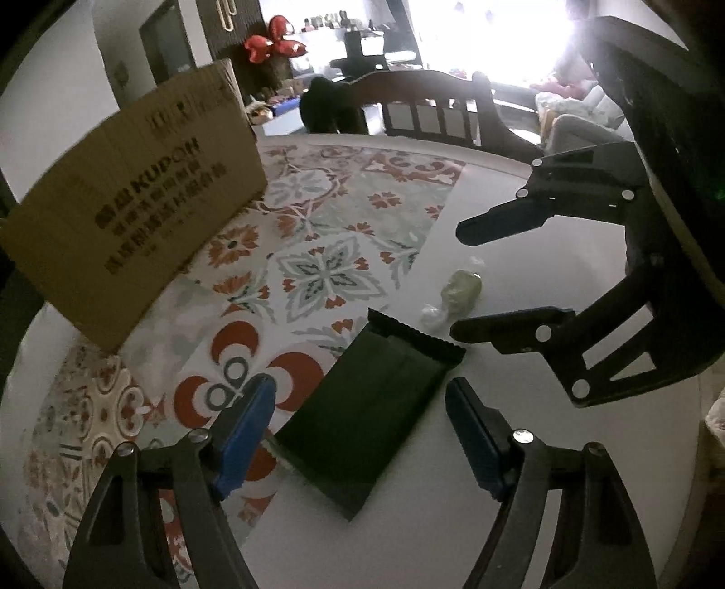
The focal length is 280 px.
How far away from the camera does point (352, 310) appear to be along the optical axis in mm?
161

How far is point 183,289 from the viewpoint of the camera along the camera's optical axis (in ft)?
0.64

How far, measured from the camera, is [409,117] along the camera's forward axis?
1.424 feet

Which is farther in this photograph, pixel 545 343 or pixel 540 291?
pixel 540 291

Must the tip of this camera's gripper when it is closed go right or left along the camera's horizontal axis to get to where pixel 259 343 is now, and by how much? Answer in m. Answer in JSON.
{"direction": "left", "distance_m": 0.058}

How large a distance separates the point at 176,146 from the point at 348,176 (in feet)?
0.55

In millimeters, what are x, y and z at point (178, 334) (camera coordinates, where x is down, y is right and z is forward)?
(18, -129, 169)

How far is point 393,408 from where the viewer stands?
4.70 inches

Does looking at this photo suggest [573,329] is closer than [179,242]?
Yes

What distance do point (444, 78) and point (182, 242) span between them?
533mm

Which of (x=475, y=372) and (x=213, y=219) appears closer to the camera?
(x=475, y=372)

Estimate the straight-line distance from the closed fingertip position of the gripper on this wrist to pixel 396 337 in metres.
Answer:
0.03

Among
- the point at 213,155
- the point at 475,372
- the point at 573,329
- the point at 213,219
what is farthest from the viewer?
the point at 213,219

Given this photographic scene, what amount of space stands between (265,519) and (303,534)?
20 mm

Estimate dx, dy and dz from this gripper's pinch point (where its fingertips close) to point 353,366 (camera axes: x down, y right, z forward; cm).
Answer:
(-0.7, -0.3, 0.2)

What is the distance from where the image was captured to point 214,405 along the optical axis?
0.14m

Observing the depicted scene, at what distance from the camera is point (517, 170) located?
0.786ft

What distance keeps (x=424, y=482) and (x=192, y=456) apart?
0.09 meters

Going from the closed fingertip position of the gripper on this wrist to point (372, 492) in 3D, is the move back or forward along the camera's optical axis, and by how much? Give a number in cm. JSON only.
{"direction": "back", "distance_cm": 2.9}

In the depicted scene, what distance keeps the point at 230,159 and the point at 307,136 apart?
0.18 metres

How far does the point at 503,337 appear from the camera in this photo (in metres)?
0.11

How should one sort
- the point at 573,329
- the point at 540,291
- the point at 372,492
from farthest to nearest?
1. the point at 540,291
2. the point at 372,492
3. the point at 573,329

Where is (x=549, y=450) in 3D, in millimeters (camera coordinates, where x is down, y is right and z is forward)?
(42, 57, 61)

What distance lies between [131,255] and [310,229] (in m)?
0.15

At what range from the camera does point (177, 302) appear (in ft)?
0.61

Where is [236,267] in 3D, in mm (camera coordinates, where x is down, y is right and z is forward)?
(-32, -95, 199)

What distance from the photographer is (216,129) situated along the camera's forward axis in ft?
0.58
